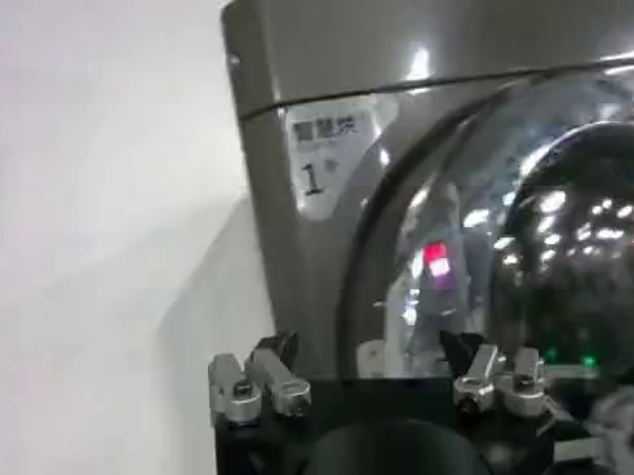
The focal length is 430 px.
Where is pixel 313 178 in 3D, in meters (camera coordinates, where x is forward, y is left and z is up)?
(0.450, 0.003, 0.061)

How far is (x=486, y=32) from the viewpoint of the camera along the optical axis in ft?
1.573

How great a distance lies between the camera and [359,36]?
465mm

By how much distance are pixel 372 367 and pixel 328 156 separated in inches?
8.96

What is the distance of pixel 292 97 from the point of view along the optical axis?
455mm

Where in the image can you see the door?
[585,232]

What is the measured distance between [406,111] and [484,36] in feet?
0.450

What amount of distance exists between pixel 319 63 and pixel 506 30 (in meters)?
0.228

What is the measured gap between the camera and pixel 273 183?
45.9 centimetres

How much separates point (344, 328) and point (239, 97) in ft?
0.902

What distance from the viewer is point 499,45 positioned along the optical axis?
479 millimetres

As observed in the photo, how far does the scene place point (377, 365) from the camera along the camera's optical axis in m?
0.449

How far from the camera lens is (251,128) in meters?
0.471

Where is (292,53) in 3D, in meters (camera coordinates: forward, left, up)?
(0.458, 0.025, 0.196)

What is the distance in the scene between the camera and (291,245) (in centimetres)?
45.0
